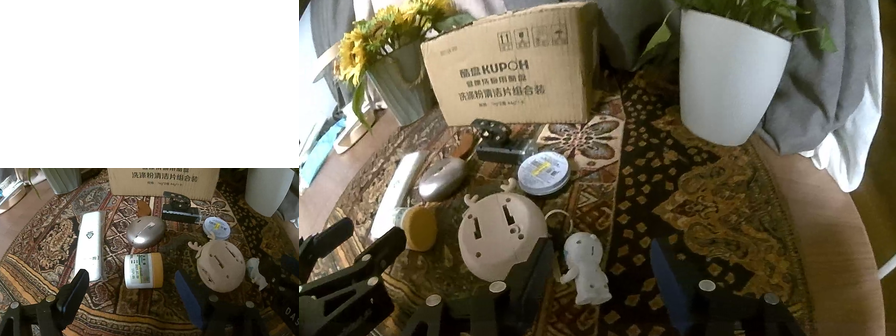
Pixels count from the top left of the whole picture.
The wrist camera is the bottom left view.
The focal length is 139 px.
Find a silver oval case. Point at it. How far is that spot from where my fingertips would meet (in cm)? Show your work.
Where the fingertips would meet: pixel (131, 270), depth ≈ 13.1 cm
Silver oval case: pixel (145, 232), depth ≈ 18.6 cm
Ahead = object depth − fingertip depth = 18.6 − 13.1 = 5.5 cm
Right of the fingertips ≈ 1.9 cm
Down from the fingertips ≈ -3.8 cm
Distance = √(ahead² + right² + down²) = √(5.5² + 1.9² + (-3.8)²) = 6.9 cm
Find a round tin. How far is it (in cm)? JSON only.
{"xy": [216, 228], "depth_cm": 19.2}
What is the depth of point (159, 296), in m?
0.15
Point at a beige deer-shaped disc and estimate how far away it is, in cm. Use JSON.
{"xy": [219, 267], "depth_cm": 13.0}
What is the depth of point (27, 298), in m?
0.14
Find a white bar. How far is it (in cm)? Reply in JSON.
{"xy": [90, 242], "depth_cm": 19.8}
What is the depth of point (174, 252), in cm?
19.0
